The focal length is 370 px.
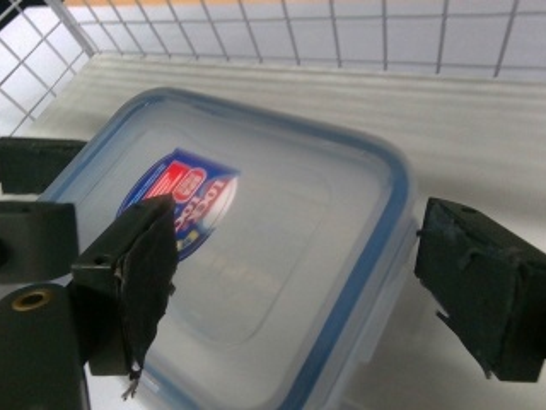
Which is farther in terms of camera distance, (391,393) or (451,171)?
(451,171)

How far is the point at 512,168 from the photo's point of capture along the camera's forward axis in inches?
5.69

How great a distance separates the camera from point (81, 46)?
292 millimetres

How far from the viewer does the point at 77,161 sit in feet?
0.45

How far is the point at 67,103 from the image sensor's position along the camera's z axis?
0.891 feet

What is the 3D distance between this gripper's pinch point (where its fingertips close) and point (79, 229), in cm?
6.6

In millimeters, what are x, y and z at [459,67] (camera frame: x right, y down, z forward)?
(88, -65, 177)

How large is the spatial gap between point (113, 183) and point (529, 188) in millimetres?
150

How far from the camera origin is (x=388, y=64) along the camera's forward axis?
0.629ft

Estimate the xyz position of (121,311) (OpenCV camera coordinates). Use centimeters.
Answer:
(-2.6, 1.8, 6.2)

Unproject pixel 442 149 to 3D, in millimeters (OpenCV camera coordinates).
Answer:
(71, -23, 157)

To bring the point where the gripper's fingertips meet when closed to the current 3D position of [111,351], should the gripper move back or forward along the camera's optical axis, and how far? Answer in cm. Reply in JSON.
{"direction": "back", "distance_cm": 4.9}

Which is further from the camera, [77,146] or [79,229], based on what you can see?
[77,146]

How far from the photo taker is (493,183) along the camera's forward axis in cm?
14.4

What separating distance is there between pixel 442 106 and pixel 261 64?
107 millimetres

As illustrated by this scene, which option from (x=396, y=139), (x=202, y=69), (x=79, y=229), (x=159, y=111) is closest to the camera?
(x=79, y=229)

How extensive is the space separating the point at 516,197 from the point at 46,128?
0.29 metres

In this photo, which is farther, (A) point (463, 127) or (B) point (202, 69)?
(B) point (202, 69)

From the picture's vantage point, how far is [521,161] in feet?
0.47

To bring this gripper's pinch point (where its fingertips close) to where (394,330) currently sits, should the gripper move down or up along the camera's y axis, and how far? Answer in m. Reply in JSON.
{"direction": "down", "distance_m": 0.037}

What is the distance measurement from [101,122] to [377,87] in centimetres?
17.7

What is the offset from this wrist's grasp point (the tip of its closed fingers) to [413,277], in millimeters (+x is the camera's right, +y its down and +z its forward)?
(45, 19, 20)

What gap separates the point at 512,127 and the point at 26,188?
20.8 cm

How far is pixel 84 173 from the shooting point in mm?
135

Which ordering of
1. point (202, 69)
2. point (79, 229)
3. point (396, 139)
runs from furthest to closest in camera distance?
point (202, 69), point (396, 139), point (79, 229)

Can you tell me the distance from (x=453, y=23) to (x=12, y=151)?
8.71 inches

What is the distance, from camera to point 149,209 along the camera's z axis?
0.08 metres
